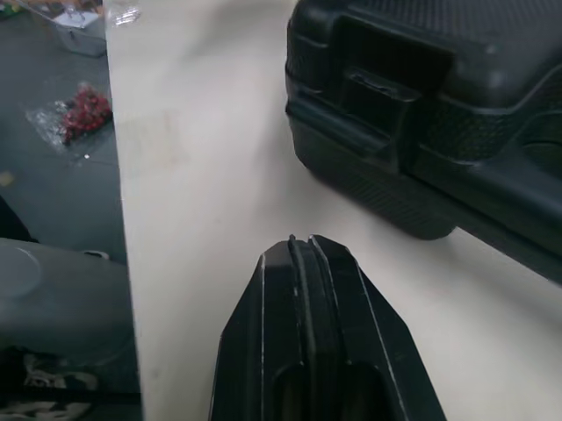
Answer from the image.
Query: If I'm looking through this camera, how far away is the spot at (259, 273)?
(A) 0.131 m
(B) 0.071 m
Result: B
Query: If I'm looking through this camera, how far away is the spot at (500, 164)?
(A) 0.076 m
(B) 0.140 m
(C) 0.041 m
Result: A
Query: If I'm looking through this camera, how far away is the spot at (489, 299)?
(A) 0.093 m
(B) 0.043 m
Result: A
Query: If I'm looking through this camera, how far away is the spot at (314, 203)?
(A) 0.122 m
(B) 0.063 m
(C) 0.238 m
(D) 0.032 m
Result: A
